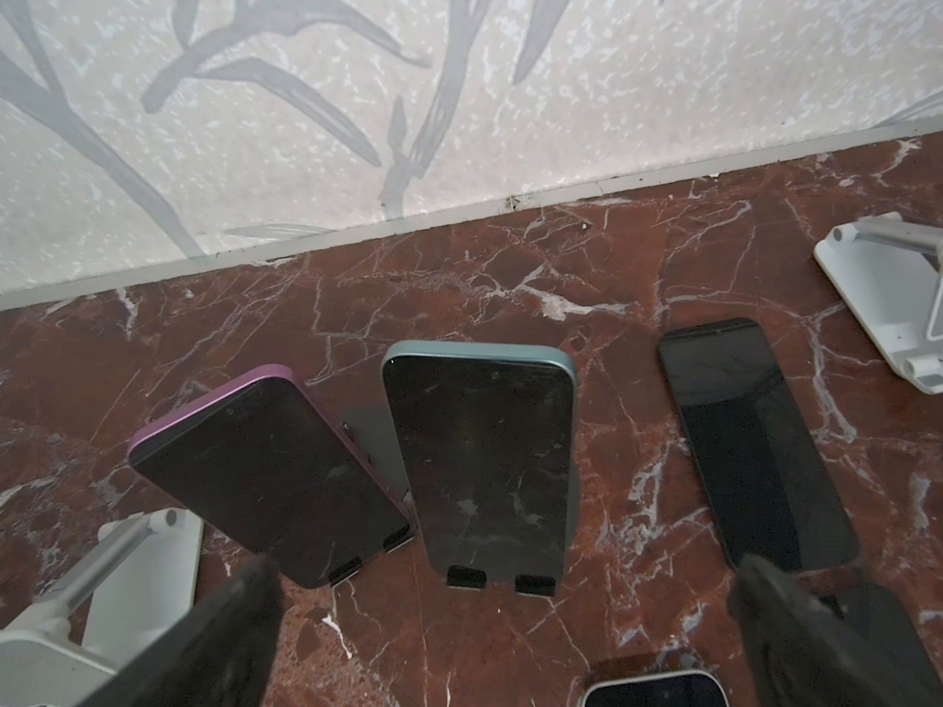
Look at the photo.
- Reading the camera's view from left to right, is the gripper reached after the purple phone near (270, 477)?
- Yes
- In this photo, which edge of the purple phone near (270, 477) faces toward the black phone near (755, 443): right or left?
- Right
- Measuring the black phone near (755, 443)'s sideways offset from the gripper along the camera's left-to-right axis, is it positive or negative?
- Positive
